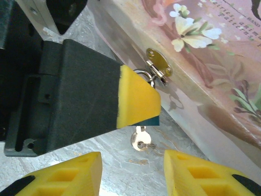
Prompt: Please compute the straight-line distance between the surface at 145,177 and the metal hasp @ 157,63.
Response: about 5.5 inches

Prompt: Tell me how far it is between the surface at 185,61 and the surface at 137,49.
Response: about 1.8 inches

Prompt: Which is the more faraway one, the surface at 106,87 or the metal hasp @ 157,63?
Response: the metal hasp @ 157,63

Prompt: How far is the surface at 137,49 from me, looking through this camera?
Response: about 5.1 inches

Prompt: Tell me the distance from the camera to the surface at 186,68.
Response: about 3.8 inches

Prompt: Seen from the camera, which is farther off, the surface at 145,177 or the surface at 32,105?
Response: the surface at 145,177

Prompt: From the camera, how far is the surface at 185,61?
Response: about 3.9 inches

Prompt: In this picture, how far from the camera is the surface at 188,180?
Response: about 2.4 inches

